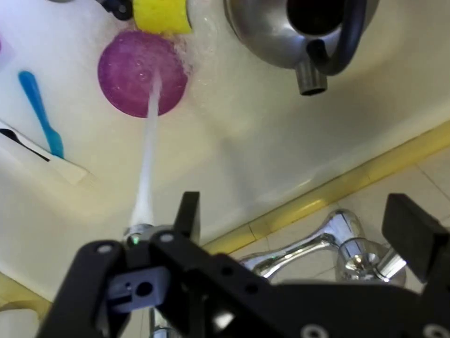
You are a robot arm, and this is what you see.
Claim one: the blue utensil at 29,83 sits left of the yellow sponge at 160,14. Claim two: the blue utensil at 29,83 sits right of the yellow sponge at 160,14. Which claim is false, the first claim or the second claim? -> the second claim
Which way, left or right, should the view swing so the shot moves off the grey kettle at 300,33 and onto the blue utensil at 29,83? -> left
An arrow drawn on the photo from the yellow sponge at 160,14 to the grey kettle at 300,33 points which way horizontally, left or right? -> right
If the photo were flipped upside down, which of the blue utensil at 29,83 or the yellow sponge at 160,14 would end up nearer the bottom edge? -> the yellow sponge
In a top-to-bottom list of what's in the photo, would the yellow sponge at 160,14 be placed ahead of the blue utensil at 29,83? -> yes
